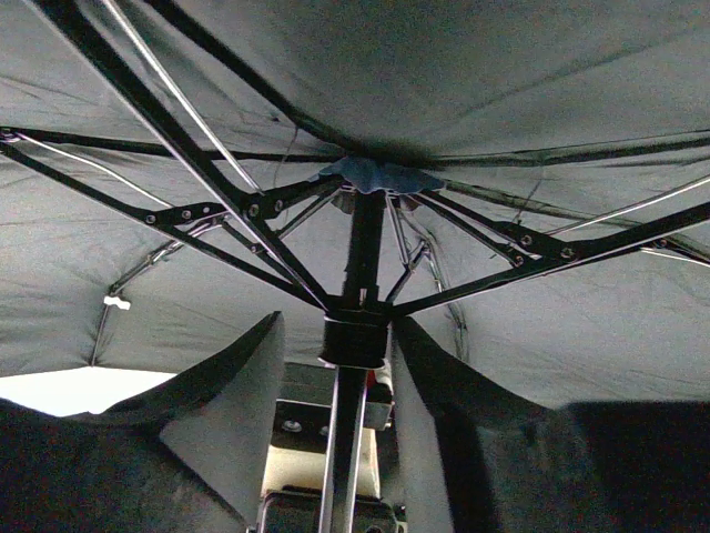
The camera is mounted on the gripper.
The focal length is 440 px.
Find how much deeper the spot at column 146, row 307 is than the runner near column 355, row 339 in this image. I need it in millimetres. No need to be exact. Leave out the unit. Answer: 180
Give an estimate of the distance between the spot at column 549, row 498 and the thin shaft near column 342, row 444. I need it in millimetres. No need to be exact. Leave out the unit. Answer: 108
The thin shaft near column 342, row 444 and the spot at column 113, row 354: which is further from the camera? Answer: spot at column 113, row 354
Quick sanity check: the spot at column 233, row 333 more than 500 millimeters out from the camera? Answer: no
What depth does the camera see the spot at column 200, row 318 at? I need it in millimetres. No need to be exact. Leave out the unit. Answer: 321
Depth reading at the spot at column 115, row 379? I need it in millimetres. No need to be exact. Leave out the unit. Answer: 332
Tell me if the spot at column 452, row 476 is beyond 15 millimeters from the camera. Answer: yes
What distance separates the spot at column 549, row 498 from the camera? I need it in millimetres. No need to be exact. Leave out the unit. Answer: 29
